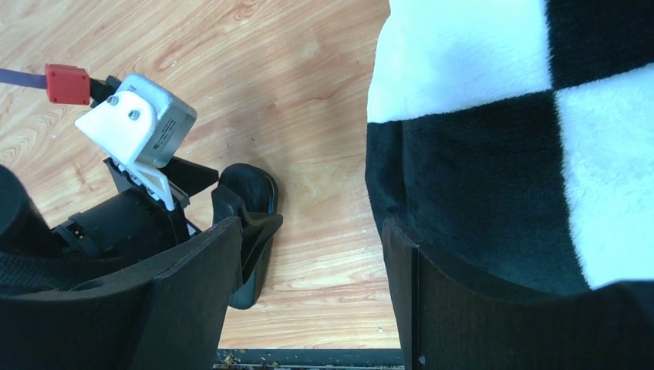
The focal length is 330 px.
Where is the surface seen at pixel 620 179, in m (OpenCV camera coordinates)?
(0.092, -0.001, 0.102)

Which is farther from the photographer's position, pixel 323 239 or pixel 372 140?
pixel 323 239

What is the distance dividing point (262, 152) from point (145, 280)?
10.88 inches

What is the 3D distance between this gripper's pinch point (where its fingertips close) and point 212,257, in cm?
5.0

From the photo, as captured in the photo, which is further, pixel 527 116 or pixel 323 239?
pixel 323 239

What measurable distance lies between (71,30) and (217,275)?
0.519 meters

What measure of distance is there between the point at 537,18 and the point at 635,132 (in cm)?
4.4

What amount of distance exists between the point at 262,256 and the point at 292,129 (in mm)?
138

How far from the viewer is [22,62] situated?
0.518 m

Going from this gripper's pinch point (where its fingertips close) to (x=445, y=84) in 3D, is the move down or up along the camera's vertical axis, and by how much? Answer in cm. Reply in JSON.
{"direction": "up", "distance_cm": 6.2}

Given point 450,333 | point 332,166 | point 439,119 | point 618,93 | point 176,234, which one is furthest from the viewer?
point 332,166

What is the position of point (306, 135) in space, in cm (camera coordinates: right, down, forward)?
(-1.7, -4.6, 32.1)

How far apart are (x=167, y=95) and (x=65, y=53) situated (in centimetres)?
42.4

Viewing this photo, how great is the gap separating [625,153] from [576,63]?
31 mm

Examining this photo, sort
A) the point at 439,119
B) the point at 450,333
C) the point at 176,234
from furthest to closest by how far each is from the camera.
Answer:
the point at 176,234
the point at 439,119
the point at 450,333

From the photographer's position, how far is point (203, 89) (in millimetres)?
368

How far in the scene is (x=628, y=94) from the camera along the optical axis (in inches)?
3.62

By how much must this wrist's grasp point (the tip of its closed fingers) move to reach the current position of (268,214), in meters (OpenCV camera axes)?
(-0.044, 0.009, 0.148)

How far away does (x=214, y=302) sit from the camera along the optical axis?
0.368 feet

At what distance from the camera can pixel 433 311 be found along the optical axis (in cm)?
8.0

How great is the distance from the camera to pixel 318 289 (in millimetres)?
345

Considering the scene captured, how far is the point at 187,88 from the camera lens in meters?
0.378

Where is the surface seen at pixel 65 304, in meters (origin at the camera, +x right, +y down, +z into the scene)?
(-0.038, 0.018, 0.049)

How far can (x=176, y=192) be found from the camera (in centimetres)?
21.4

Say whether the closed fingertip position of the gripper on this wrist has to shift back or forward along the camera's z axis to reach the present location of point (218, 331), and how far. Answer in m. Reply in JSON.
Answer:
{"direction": "back", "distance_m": 0.032}

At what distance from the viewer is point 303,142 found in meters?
0.324

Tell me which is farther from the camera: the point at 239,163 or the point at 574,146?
the point at 239,163
